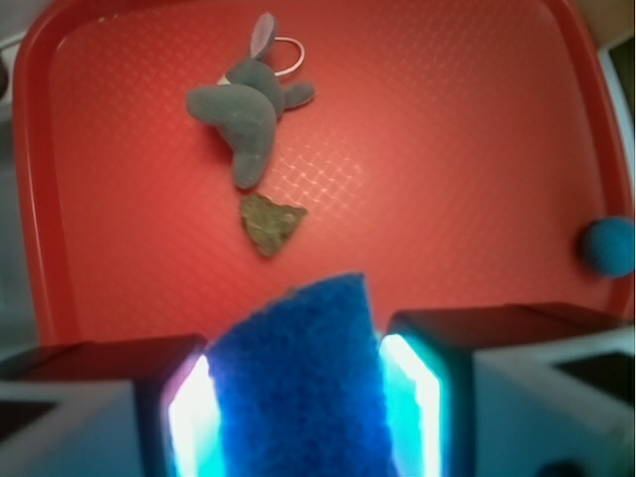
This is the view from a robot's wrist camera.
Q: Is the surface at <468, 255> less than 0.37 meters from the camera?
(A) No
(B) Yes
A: B
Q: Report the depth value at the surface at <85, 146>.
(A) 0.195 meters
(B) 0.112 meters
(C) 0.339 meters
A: A
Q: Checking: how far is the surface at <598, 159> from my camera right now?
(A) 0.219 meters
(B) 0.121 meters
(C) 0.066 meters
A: A
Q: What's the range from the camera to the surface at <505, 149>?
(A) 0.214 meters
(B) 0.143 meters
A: A
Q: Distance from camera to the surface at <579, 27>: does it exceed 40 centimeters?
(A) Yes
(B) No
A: B
